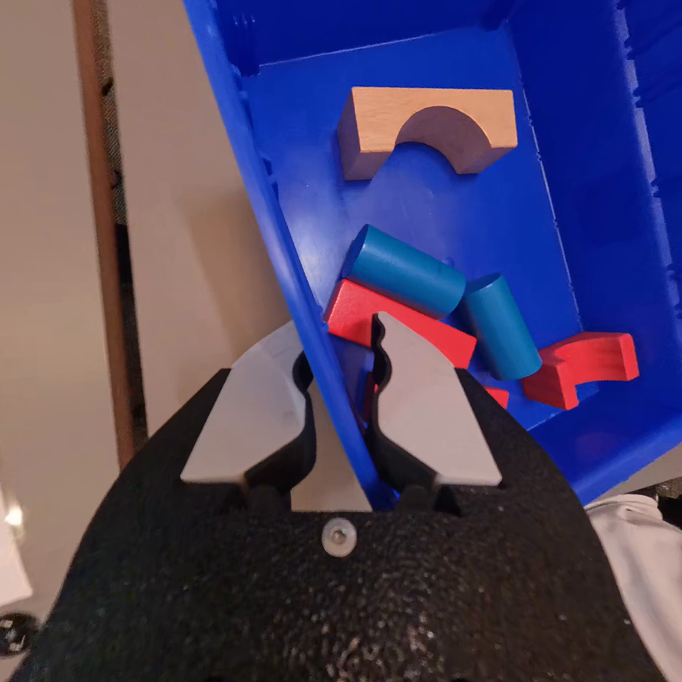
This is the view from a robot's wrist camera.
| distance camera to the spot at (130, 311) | 242 mm |
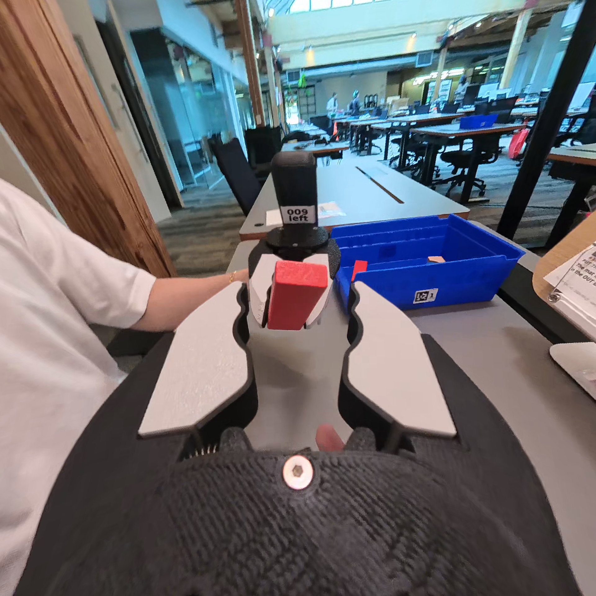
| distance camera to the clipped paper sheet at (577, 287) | 299 mm |
